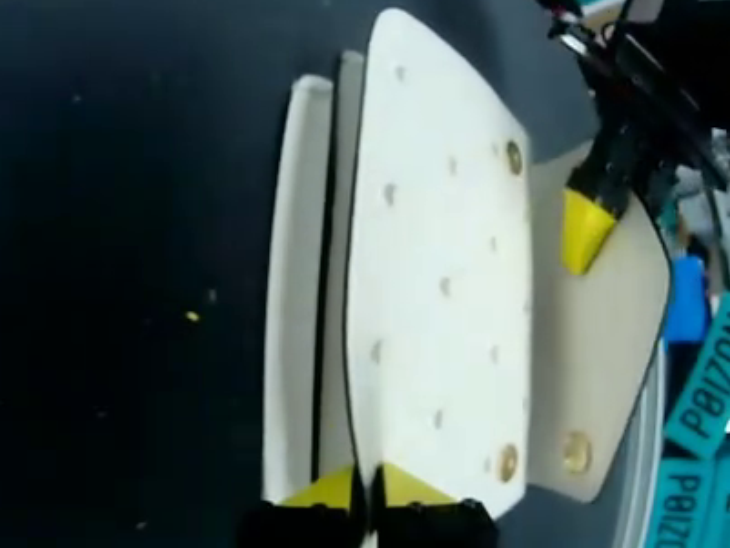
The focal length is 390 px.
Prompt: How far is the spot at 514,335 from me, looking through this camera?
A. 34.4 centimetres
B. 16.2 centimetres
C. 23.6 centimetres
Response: B.

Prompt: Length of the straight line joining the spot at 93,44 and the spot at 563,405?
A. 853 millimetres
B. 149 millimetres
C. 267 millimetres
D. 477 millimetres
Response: C.

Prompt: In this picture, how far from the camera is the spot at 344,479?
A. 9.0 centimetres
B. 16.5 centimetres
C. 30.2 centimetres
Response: A.

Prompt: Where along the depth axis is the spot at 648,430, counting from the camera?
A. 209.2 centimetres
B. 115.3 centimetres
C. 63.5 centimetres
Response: C.

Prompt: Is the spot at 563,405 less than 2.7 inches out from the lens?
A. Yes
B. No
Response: B.

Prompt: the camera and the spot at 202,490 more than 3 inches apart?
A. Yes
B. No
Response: A.

